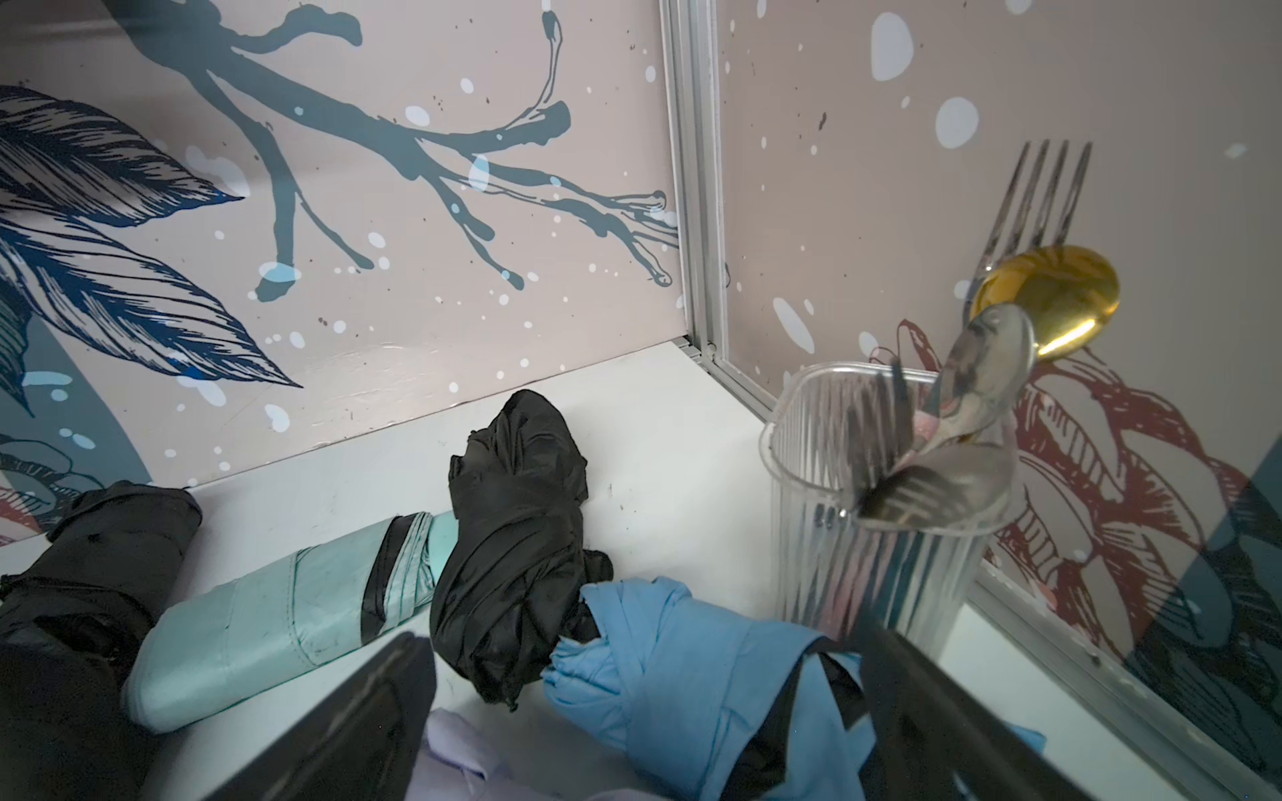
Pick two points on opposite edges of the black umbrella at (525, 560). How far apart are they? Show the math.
Actual size ≈ 17.0 cm
Opposite edges: (506, 705), (547, 400)
Size in pixels = sqrt((547 - 506)^2 + (705 - 400)^2) = 308 px
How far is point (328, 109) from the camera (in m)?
0.386
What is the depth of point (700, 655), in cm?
17.0
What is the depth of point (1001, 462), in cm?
11.6
